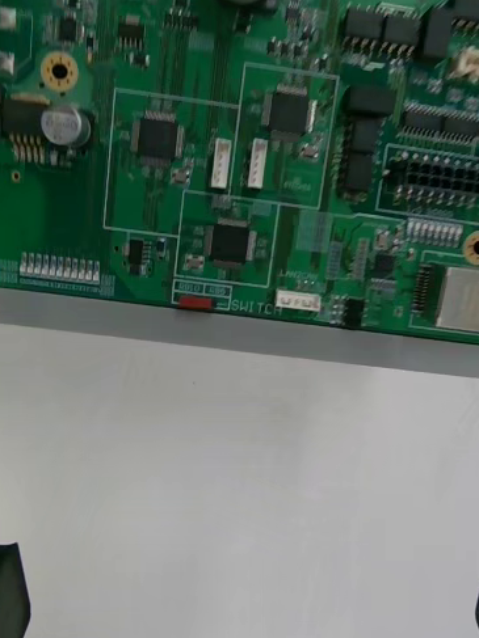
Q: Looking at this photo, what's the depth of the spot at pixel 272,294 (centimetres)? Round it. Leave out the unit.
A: 15
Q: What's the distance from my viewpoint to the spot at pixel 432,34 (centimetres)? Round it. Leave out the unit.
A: 13
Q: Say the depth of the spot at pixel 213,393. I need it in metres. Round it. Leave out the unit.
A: 0.28
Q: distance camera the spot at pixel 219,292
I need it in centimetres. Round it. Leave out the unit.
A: 15
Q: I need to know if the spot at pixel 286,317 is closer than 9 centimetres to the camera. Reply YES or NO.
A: NO.
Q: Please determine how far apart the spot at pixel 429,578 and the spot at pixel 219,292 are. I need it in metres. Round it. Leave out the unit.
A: 0.26
